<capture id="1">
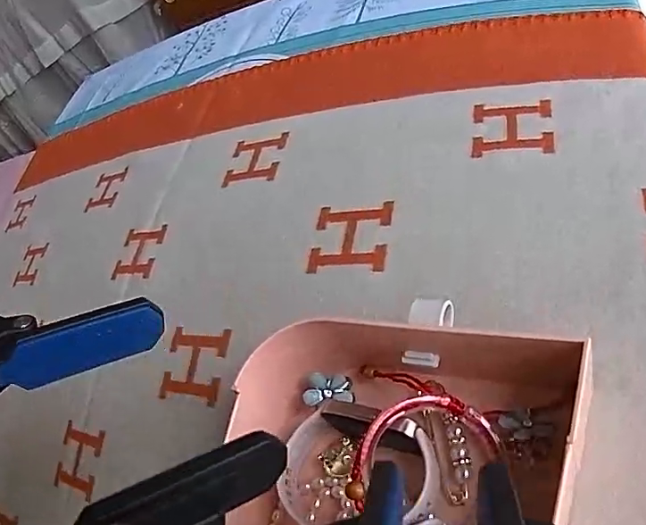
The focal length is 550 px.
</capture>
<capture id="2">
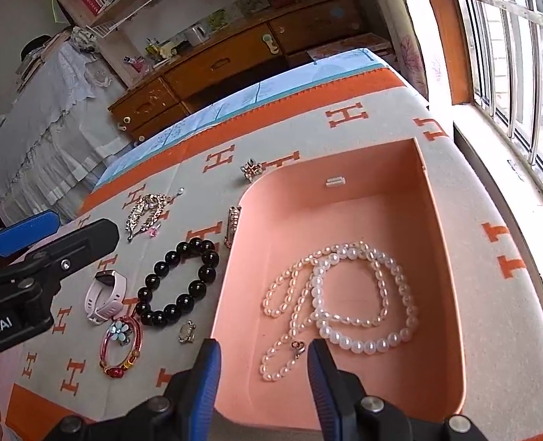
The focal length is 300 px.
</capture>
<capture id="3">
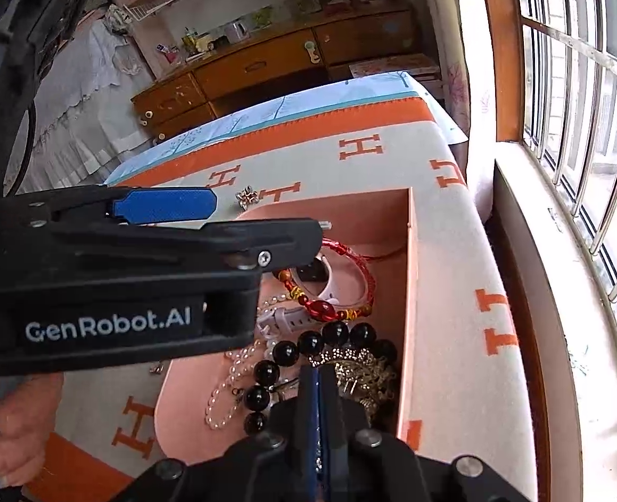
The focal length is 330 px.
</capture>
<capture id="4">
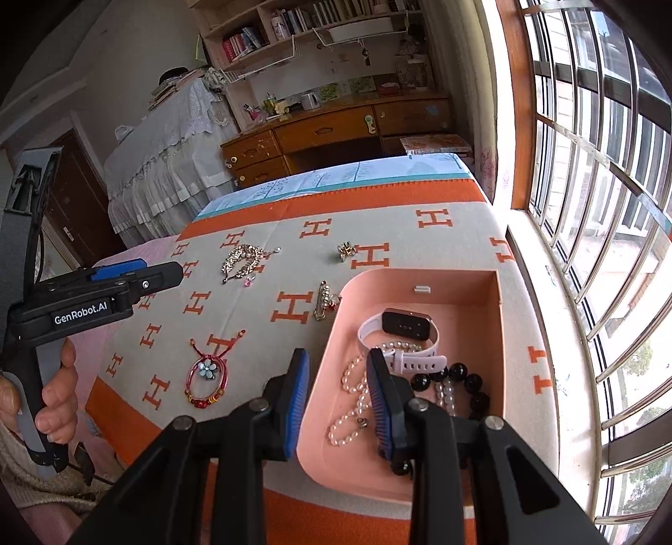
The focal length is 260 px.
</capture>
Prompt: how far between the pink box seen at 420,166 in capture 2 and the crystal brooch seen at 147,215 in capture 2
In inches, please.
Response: Close to 13.5 inches.

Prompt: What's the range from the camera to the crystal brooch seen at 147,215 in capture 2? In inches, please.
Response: 15.4 inches or so.

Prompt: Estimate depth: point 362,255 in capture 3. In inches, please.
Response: Around 8.9 inches.

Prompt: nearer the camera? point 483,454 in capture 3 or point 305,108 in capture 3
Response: It's point 483,454 in capture 3.

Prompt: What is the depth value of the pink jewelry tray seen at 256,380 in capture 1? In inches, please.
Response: Roughly 8.7 inches from the viewpoint.

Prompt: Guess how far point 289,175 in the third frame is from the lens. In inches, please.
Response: 13.5 inches.

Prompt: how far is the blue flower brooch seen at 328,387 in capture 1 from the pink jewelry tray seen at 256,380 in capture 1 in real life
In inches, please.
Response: Around 1.3 inches, point to point.

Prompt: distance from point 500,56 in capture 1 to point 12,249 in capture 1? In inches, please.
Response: Looks like 19.5 inches.

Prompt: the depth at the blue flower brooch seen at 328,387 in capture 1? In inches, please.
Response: The blue flower brooch seen at 328,387 in capture 1 sits about 9.1 inches away.

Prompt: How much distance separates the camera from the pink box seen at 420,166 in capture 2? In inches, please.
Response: About 6.9 inches.

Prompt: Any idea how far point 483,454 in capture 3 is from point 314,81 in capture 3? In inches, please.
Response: roughly 50.4 inches

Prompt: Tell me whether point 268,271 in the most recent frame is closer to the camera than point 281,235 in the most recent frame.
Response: Yep

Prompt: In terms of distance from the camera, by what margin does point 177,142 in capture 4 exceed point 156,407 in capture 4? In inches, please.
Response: Estimated 35.6 inches.

